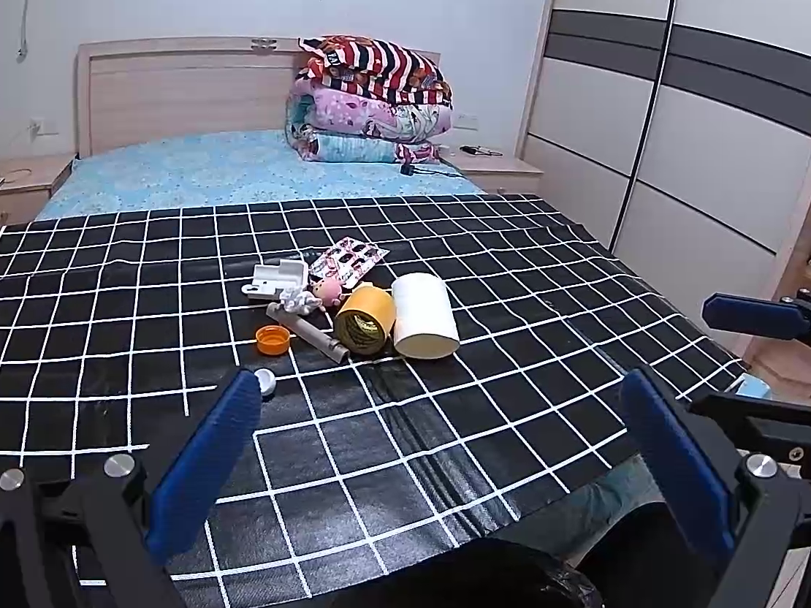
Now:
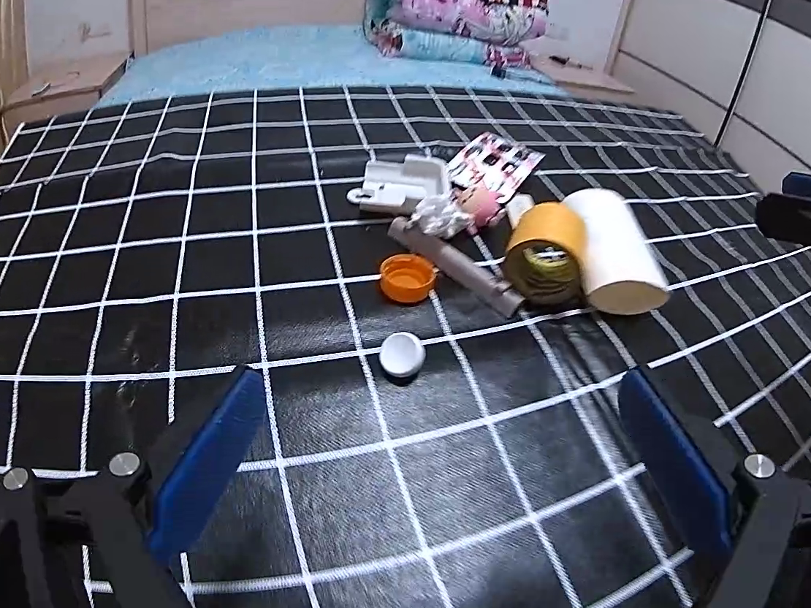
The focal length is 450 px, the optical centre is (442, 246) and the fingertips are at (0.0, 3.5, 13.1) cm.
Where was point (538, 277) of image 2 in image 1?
[356, 336]
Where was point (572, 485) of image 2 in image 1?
[370, 461]
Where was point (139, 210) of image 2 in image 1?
[102, 299]
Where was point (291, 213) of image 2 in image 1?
[204, 301]
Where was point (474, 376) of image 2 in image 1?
[310, 397]
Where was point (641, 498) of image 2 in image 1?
[420, 471]
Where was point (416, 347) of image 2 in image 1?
[272, 379]
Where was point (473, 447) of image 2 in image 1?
[305, 437]
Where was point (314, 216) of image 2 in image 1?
[219, 303]
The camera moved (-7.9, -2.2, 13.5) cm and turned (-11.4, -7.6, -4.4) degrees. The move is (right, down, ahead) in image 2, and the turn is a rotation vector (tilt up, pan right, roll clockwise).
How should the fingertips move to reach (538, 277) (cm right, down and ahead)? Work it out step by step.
Match in image 1: (356, 336)
Lens distortion: small
Corrected for the turn = (356, 336) rotated by (11.4, 7.6, 4.4) degrees = (415, 240)
Parallax in x = 415 − 538 = -123 px
Pixels from centre = 415 − 442 = -27 px
Depth = (focal length × move right − pixels from centre × move ahead) / parallax = (450 × (-7.9) − (-27) × 13.5) / (-123) = (-3555 − (-364.5)) / (-123) = -3190.5 / (-123) = 25.9 cm
Right of the camera = (x − centre x) × depth / focal length = (538 − 442) × 25.9 / 450 = 5.5 cm
Down from the camera = (y − centre y) × depth / focal length = (277 − 246) × 25.9 / 450 = 1.8 cm
From the fingertips = (right, down, depth) − fingertips = (5.5, 1.8, 25.9) − (0.0, 3.5, 13.1) = (5.5, -1.7, 12.8) cm
Between the fingers? no
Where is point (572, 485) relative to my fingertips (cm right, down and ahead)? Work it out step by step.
Match in image 1: (370, 461)
Lens distortion: too large to triangulate
Depth ≈ 17.7 cm
Right of the camera ≈ 5.9 cm
Down from the camera ≈ 10.8 cm
From the fingertips = (right, down, depth) − fingertips = (5.9, 10.8, 17.7) − (0.0, 3.5, 13.1) = (5.9, 7.3, 4.6) cm
Between the fingers? no
